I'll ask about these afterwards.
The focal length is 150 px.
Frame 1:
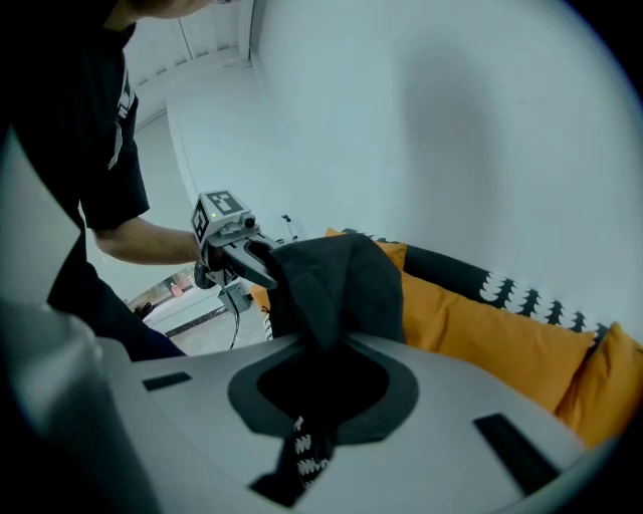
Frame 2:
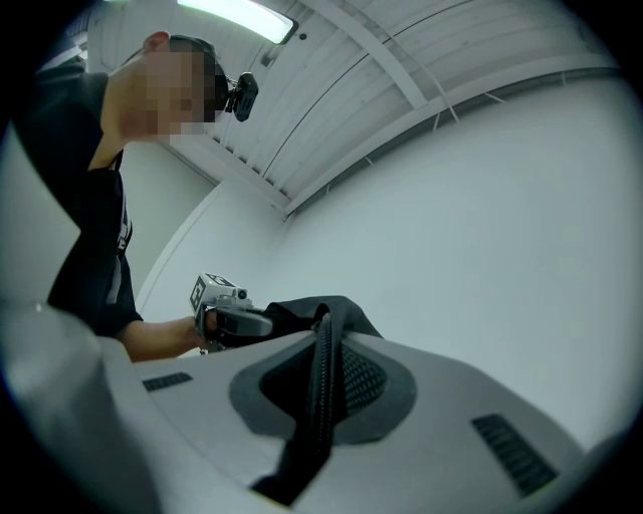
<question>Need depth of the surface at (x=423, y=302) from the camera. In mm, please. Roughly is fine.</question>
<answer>351</answer>
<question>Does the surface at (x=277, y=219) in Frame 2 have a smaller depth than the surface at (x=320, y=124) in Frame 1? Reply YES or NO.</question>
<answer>NO</answer>
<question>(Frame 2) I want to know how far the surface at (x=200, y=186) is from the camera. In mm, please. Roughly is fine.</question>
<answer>1500</answer>
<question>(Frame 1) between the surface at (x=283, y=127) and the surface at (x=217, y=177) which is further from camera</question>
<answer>surface at (x=217, y=177)</answer>
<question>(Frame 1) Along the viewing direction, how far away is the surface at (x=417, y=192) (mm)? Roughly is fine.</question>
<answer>401</answer>
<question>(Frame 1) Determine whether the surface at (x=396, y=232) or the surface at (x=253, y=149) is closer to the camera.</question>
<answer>surface at (x=396, y=232)</answer>
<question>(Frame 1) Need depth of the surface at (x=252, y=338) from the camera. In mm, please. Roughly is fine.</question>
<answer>1151</answer>
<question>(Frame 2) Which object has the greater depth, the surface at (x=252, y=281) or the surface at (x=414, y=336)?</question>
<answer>surface at (x=252, y=281)</answer>
